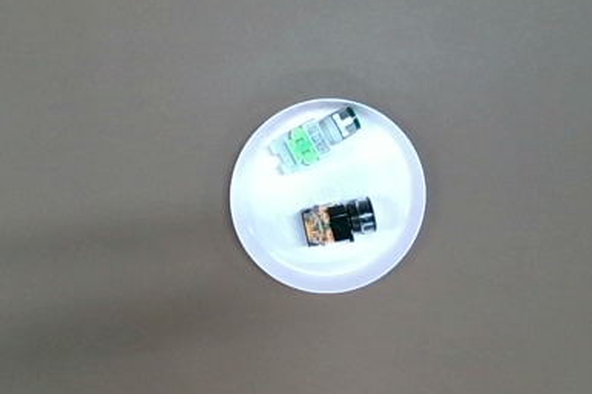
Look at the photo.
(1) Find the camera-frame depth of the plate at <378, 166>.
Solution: 0.567 metres
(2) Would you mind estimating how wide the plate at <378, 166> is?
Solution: 0.185 metres
